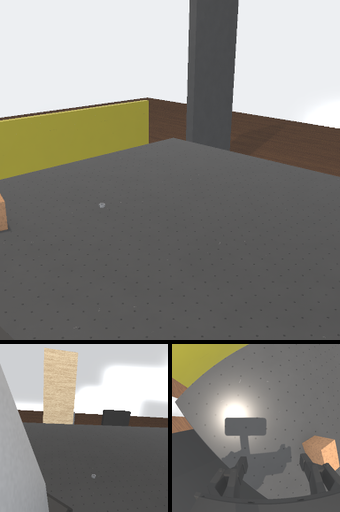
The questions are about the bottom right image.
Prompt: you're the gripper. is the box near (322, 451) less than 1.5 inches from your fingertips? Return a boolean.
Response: False

